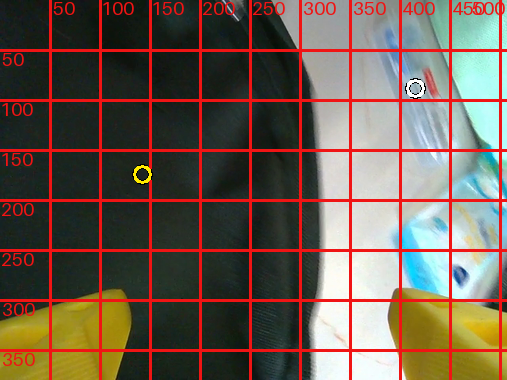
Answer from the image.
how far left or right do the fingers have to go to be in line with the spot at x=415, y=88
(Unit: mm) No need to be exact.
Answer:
right 130 millimetres
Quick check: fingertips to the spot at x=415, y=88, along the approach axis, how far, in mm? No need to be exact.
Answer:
201 millimetres
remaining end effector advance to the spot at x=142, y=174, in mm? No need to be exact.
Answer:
71 millimetres
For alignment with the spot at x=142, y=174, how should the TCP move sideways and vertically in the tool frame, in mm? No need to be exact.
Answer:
left 57 millimetres and up 11 millimetres
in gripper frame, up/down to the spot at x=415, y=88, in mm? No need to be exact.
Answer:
up 32 millimetres
